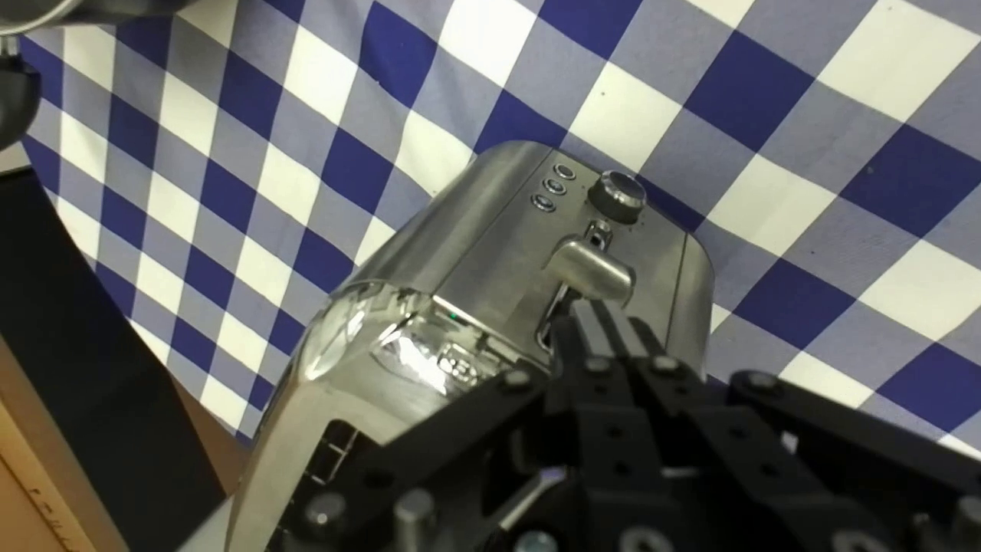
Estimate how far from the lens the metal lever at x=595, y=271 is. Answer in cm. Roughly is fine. around 22 cm
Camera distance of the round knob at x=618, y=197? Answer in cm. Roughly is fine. around 26 cm
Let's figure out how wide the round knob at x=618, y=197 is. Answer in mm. around 25 mm
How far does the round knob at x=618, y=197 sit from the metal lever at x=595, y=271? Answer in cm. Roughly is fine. around 6 cm
